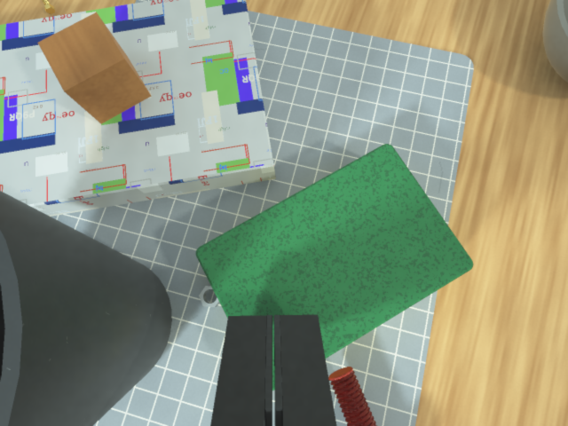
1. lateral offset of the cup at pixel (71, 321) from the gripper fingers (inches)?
left: 1.7 inches
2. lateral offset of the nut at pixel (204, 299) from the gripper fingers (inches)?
left: 1.3 inches
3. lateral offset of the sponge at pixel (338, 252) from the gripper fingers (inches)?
right: 1.1 inches
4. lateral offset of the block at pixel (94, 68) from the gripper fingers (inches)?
left: 2.9 inches
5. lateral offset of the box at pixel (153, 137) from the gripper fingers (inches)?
left: 2.3 inches
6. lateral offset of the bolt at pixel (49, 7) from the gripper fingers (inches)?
left: 5.3 inches
